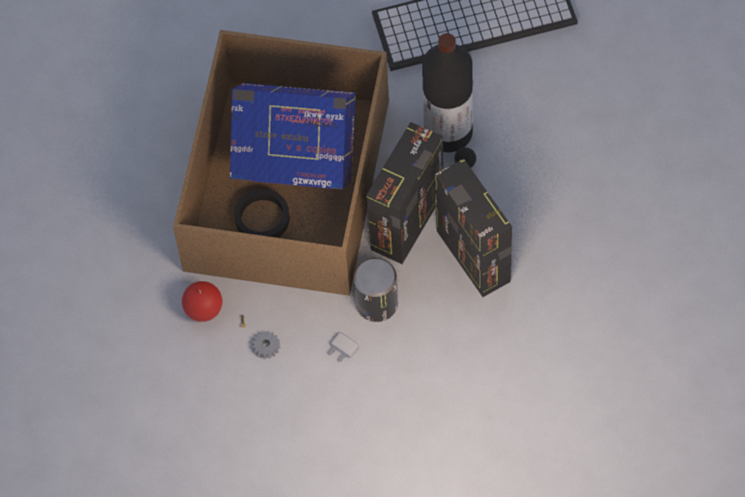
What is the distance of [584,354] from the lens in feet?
14.878

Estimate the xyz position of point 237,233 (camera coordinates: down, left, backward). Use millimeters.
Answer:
(-26, 231, -4474)

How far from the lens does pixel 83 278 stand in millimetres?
4636

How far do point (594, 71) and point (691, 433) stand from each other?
73.1 cm

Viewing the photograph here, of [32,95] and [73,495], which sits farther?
[32,95]

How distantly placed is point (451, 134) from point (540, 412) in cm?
53.6

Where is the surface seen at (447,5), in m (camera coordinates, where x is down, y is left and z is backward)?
(-0.449, -0.138, -4.849)

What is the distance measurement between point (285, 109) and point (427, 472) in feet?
2.213

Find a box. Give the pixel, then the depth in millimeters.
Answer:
(404,192), 4453 millimeters

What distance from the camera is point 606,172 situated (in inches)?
184.89

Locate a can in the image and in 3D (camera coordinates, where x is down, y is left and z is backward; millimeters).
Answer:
[375, 290], at (71, -6, -4483)

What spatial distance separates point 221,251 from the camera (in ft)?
14.876

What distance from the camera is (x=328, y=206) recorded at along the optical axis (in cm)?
468.1

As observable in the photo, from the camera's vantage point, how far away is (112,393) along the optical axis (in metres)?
4.532

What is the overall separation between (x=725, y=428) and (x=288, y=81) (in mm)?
1015

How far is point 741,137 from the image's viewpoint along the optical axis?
15.486ft

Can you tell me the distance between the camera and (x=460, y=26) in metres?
4.828

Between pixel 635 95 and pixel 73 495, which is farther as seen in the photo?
pixel 635 95
